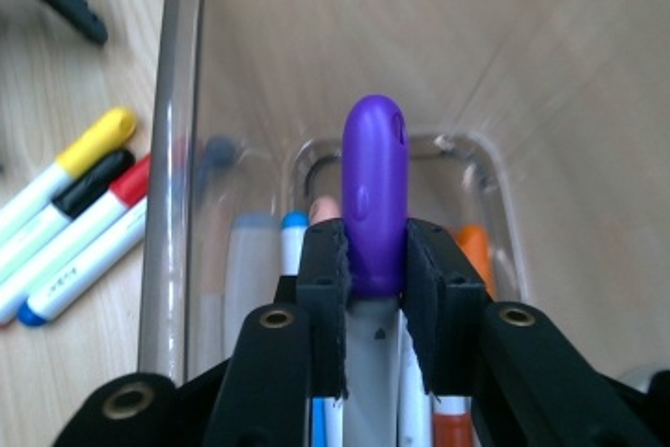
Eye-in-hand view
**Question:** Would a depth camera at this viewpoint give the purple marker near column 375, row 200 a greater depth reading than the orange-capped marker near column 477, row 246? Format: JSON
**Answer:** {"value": "no"}

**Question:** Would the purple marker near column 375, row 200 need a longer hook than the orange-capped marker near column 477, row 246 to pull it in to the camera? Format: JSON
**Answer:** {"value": "no"}

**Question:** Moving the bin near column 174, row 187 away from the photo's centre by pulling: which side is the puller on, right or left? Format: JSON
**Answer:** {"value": "left"}

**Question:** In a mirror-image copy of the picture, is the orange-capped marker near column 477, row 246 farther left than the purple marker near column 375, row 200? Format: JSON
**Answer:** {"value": "yes"}

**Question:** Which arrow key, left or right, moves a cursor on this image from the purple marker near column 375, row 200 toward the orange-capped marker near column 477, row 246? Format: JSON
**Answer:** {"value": "right"}

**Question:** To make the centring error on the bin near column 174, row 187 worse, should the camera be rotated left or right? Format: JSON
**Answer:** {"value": "right"}

